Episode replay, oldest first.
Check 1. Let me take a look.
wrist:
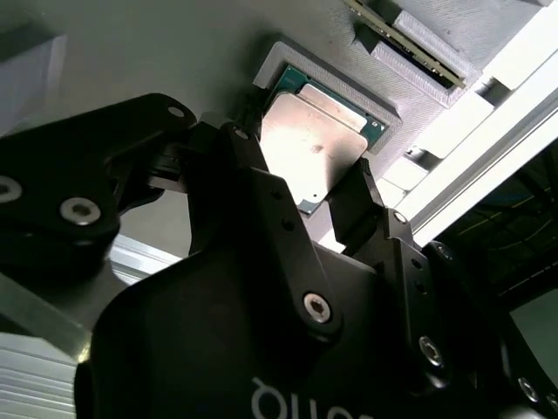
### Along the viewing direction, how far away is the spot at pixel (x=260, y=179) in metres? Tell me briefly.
Estimated at 0.093 metres.

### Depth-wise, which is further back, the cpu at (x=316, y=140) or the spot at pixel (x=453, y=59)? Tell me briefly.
The cpu at (x=316, y=140) is further away.

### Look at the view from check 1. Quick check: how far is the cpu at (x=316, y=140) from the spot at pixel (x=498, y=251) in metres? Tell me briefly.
It's about 1.521 metres.

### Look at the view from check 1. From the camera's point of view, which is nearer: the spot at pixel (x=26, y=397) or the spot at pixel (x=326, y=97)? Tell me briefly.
The spot at pixel (x=326, y=97), by the look of it.

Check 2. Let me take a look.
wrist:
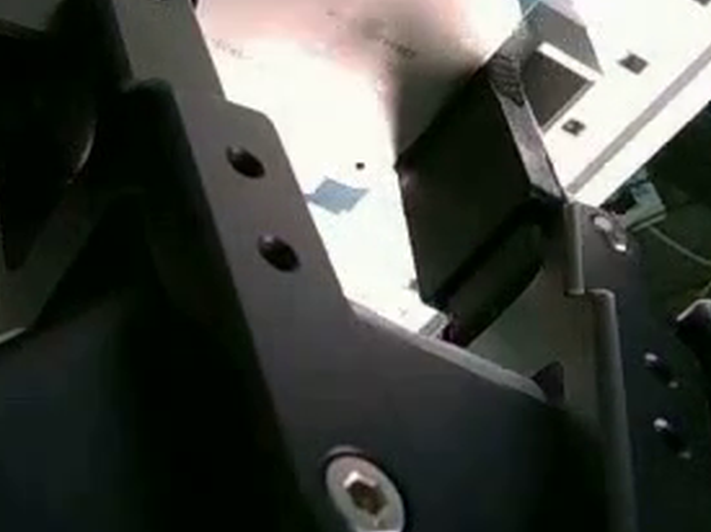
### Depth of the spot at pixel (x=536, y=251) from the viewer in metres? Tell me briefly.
Around 0.133 metres.

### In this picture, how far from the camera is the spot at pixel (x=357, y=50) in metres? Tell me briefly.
0.146 metres or so.

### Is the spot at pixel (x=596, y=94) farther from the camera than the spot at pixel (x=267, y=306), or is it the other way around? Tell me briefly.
I'd go with the spot at pixel (x=596, y=94).

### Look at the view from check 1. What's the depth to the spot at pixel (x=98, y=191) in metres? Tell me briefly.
Maybe 0.069 metres.

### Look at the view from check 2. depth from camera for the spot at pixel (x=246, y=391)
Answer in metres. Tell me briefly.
Estimated at 0.071 metres.

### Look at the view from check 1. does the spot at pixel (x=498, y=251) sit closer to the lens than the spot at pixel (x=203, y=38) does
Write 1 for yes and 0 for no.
0

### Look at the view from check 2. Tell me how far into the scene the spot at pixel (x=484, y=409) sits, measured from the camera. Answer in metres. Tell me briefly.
I'd estimate 0.098 metres.

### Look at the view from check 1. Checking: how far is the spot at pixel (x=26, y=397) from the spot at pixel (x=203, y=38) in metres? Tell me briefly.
Straight line: 0.418 metres.

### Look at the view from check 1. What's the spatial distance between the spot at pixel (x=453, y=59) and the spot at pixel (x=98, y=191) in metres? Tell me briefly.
They're about 0.106 metres apart.

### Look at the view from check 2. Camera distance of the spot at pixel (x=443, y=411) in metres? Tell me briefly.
Roughly 0.094 metres from the viewpoint.

